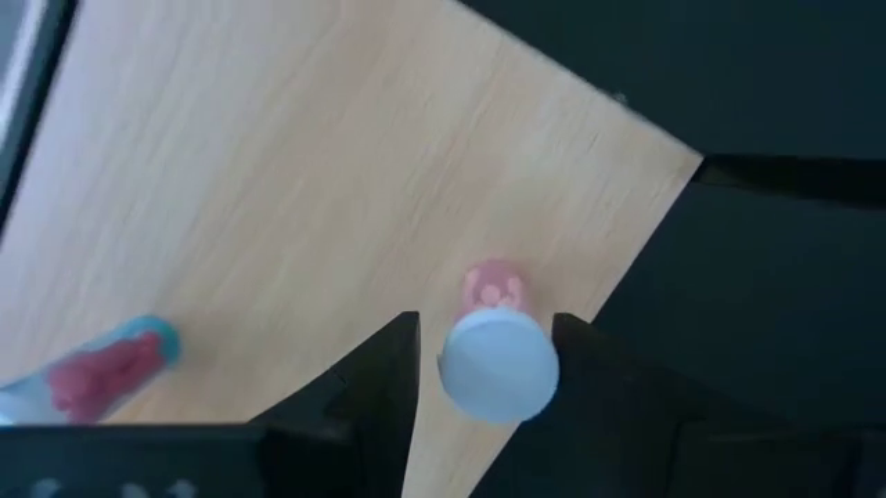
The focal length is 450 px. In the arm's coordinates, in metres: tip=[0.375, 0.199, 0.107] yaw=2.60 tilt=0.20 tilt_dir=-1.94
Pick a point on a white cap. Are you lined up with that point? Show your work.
White cap: pixel (500, 365)
Where the gripper would land: (488, 331)
Offset right in the picture: about 0.001 m
Offset up in the picture: about -0.002 m
Picture right, in the arm's axes = (cos(yaw), sin(yaw)) = (cos(2.60), sin(2.60)) = (-0.857, 0.516)
Picture up, in the arm's axes = (-sin(yaw), cos(yaw)) = (-0.516, -0.857)
Move = offset right * picture right + offset up * picture up = 0.001 * (-0.857, 0.516) + (-0.002) * (-0.516, -0.857) = (0.000, 0.002) m
Target = tip + move = (0.375, 0.199) + (0.000, 0.002) = (0.375, 0.201) m
Distance to move = sqrt(0.000^2 + 0.002^2) = 0.002 m
Lined up (within 0.02 m)? 0.002 < 0.02, so yes
